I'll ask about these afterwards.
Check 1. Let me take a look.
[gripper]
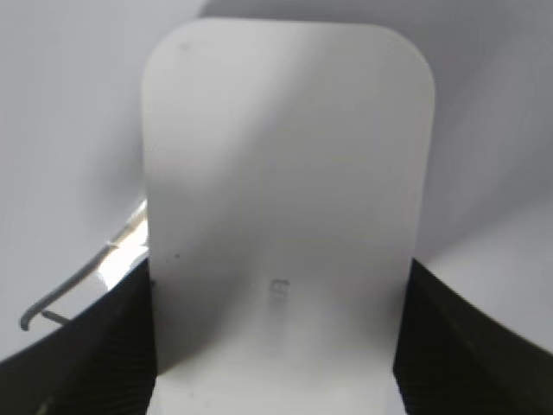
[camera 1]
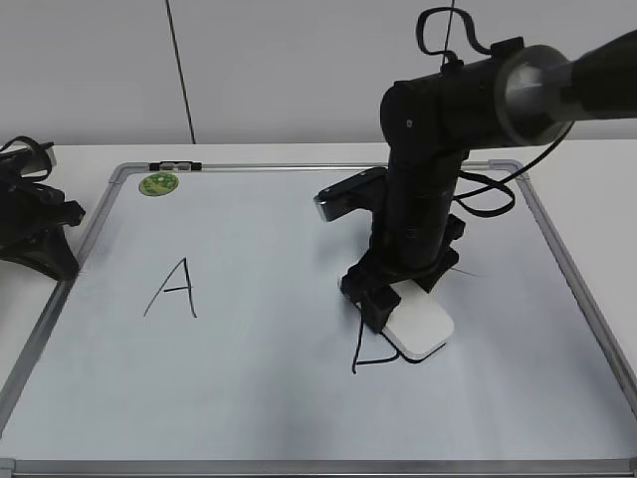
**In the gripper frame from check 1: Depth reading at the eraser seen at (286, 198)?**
100 millimetres

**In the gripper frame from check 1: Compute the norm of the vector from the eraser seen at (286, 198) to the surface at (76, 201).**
82 millimetres

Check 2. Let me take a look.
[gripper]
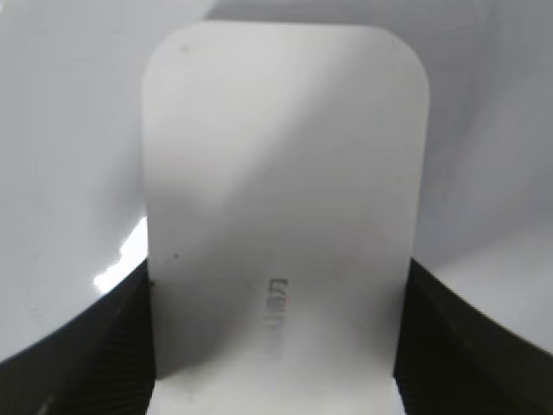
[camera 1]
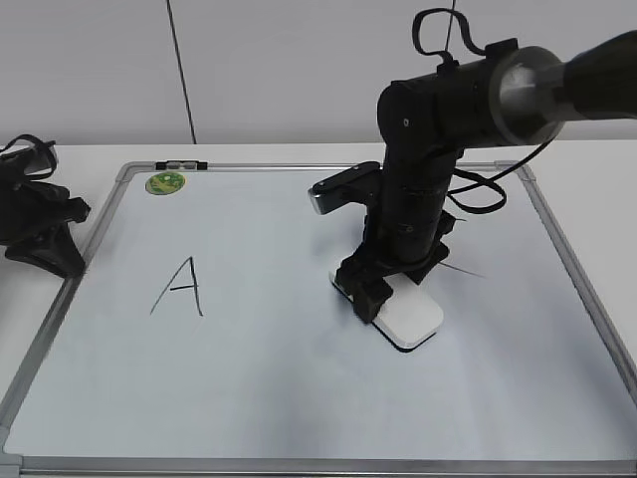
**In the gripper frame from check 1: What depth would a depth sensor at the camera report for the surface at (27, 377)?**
65 millimetres

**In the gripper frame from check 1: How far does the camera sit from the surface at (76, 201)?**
144 millimetres

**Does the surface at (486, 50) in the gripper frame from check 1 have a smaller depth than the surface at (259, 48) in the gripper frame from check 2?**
no

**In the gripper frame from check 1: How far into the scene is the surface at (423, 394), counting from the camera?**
92 millimetres

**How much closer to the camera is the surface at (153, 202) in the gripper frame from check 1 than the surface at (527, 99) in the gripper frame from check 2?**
21 millimetres

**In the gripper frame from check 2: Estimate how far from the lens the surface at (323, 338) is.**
109 millimetres

